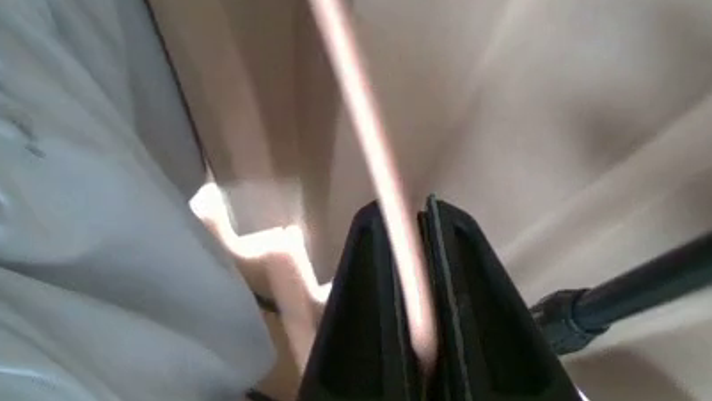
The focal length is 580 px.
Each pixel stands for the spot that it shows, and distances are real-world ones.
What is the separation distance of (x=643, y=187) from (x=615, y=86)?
11.2 centimetres

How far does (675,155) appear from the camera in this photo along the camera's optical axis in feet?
1.480

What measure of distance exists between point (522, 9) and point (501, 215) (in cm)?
28.9

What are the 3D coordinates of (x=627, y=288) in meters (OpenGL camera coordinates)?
(0.112, -0.036, -0.233)

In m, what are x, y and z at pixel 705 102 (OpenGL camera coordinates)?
(0.244, 0.068, -0.399)

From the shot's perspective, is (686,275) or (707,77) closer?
(686,275)

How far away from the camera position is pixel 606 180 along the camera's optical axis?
52.0 centimetres

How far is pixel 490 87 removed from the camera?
507mm

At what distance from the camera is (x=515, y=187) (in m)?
0.607

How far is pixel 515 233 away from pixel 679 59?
0.319 metres

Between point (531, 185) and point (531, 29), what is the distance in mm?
196

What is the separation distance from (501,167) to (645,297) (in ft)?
1.237

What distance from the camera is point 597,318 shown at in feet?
0.854

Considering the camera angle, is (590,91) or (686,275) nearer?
(686,275)

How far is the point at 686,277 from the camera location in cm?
20.0

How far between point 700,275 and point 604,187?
0.352 metres

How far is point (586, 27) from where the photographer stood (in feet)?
1.338

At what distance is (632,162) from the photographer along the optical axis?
0.483 m

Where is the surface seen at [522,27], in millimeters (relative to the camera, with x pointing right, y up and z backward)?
(125, 128, -438)

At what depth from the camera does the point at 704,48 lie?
1.217 ft
